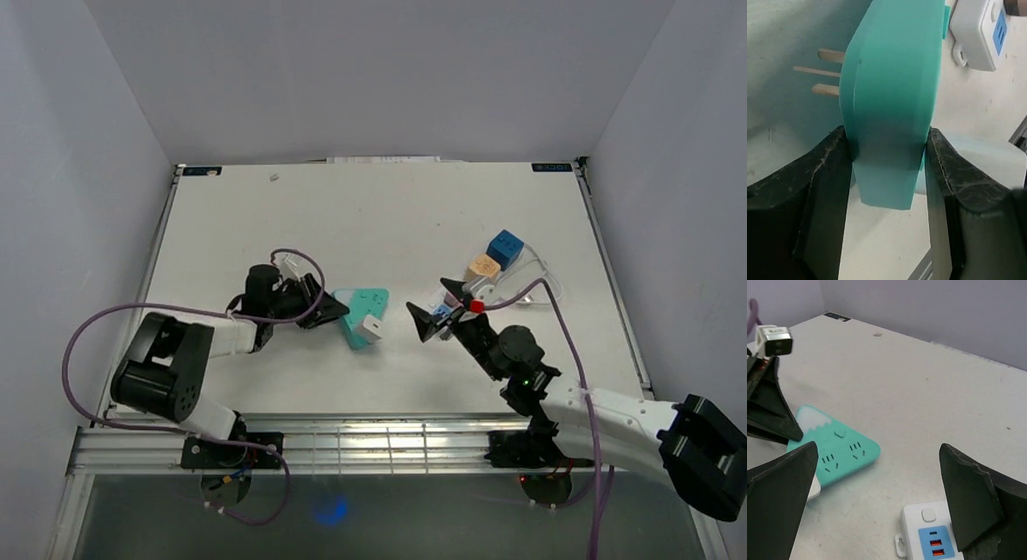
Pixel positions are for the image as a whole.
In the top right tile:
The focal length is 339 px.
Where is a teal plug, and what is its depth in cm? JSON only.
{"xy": [895, 85], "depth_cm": 10.6}
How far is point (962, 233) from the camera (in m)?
0.052
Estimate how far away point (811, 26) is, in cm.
16.8
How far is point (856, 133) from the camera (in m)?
0.122
